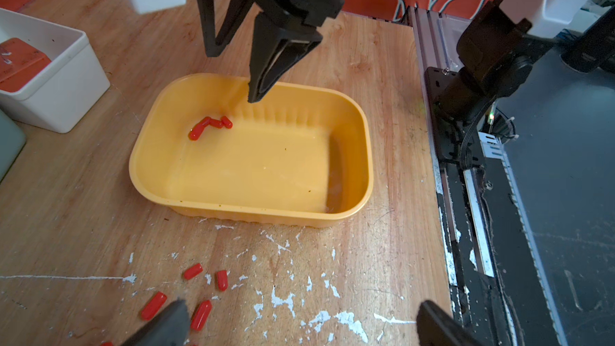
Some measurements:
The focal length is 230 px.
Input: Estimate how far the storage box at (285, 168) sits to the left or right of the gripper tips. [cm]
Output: 1.9 centimetres left.
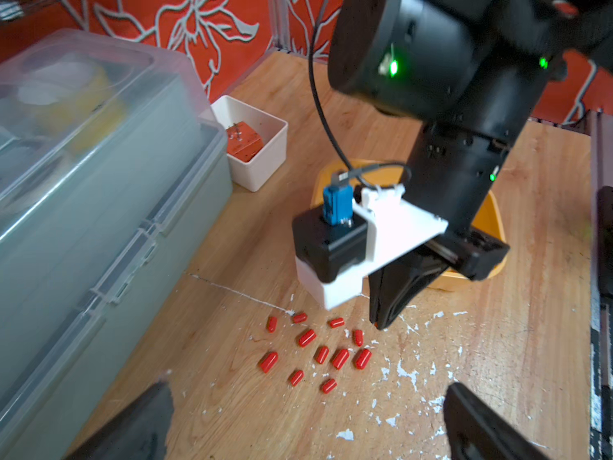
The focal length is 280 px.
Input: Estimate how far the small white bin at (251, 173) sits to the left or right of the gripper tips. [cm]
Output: 8.1 centimetres left.
